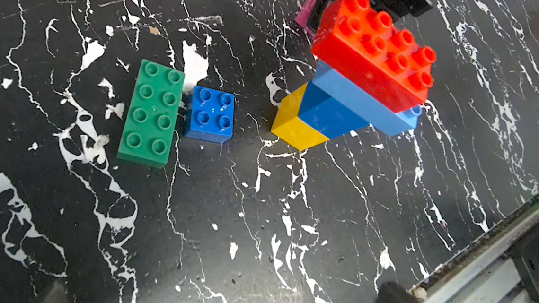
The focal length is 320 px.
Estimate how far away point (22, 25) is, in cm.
21.2
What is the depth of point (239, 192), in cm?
23.7
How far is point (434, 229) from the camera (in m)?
0.300
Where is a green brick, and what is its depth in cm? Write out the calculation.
Position in the image: (150, 122)
Edges: (140, 163), (164, 66)
Apparent size = sqrt((164 - 140)**2 + (163 - 66)**2) = 100 px
Physical size ~ 6.4 cm
Distance = focal length * physical size / apparent size = 320 * 6.4 / 100 = 20.5 cm
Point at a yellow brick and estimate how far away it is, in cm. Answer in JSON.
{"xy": [289, 126], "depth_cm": 24.2}
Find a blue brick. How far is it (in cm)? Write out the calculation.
Position in the image: (210, 105)
Edges: (206, 140), (214, 89)
Apparent size = sqrt((214 - 206)**2 + (140 - 89)**2) = 52 px
Physical size ~ 3.5 cm
Distance = focal length * physical size / apparent size = 320 * 3.5 / 52 = 21.5 cm
